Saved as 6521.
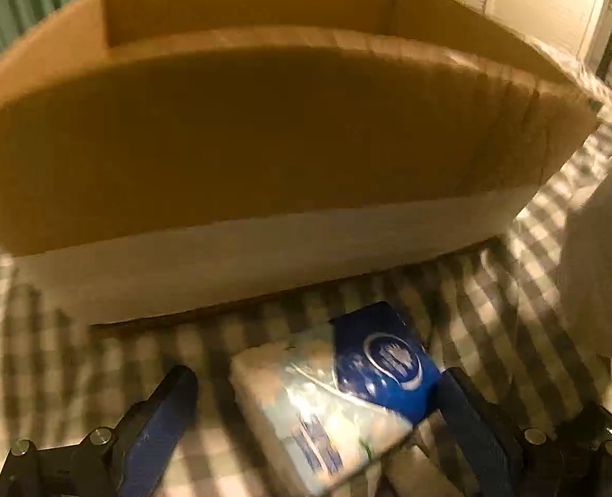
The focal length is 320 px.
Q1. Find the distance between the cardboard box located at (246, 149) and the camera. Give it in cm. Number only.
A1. 6.5

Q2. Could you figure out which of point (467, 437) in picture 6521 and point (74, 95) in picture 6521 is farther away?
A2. point (467, 437) in picture 6521

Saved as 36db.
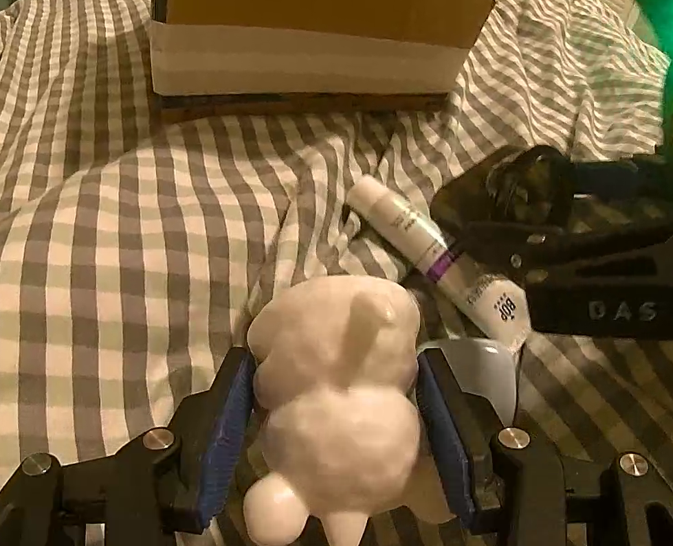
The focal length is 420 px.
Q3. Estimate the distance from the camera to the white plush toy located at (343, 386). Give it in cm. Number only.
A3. 9.1

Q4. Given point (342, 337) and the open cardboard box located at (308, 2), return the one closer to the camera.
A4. point (342, 337)

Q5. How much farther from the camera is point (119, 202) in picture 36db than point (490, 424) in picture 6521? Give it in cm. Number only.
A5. 9.3

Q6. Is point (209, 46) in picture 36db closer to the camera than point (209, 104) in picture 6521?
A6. Nope

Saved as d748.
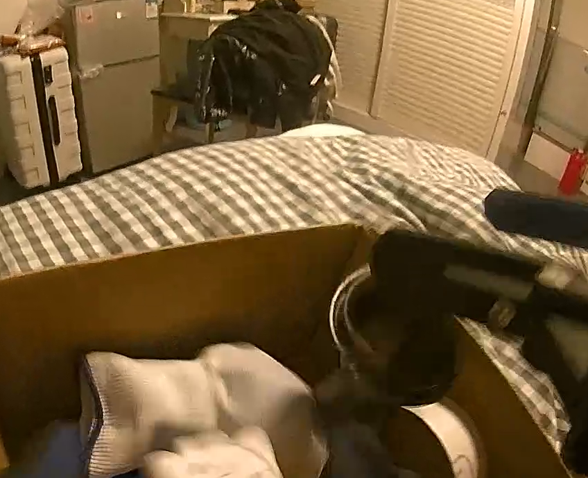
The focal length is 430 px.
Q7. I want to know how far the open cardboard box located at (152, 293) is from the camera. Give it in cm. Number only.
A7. 18.0

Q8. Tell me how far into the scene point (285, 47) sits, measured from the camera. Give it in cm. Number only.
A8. 127.1

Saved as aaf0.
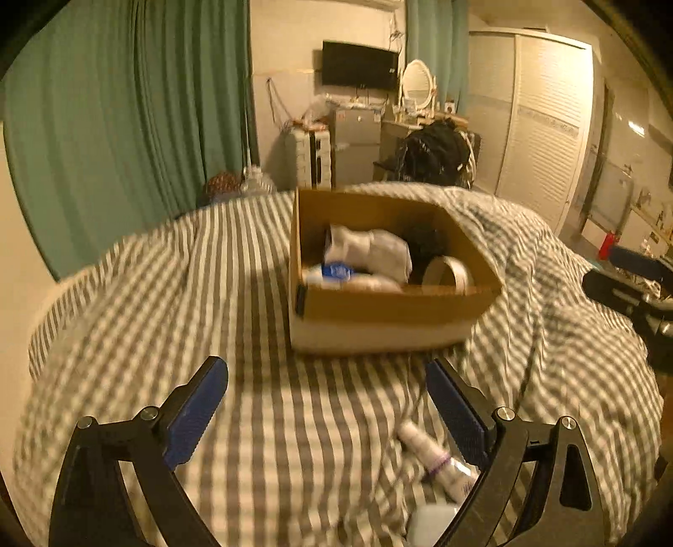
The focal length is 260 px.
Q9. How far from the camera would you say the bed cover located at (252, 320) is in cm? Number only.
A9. 29.6

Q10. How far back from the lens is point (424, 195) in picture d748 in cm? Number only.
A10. 46.2

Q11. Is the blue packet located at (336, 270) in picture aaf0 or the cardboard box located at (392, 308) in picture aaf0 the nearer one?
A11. cardboard box

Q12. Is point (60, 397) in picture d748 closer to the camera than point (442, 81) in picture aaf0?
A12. Yep

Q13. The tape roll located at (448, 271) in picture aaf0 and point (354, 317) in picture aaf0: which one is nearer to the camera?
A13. point (354, 317) in picture aaf0

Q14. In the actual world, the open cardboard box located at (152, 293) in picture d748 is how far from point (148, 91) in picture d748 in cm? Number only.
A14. 188.2

